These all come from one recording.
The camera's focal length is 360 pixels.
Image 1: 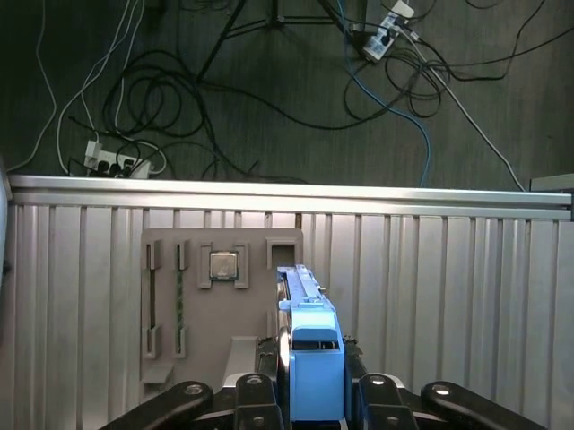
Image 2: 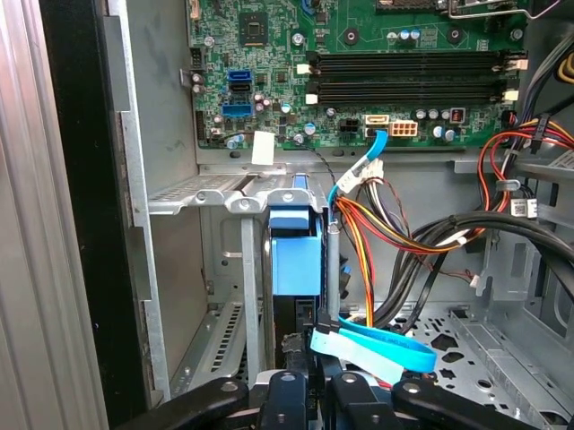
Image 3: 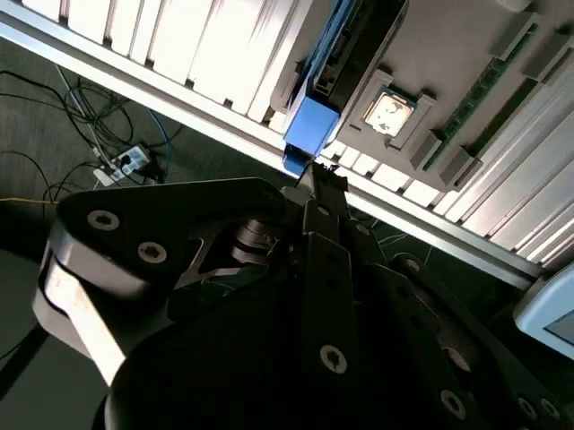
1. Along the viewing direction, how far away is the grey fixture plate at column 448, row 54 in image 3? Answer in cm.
29.6
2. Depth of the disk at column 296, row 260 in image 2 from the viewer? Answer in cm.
15.4
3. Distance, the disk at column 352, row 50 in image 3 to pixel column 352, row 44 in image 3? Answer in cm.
0.3
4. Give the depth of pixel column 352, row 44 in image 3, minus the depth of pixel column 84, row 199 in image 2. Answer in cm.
3.2
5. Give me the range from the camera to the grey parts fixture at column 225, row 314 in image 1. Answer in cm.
45.7
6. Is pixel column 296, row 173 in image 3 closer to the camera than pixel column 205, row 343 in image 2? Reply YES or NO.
YES.
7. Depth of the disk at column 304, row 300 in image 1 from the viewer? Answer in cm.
16.0
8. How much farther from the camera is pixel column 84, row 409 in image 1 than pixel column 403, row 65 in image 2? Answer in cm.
19.8
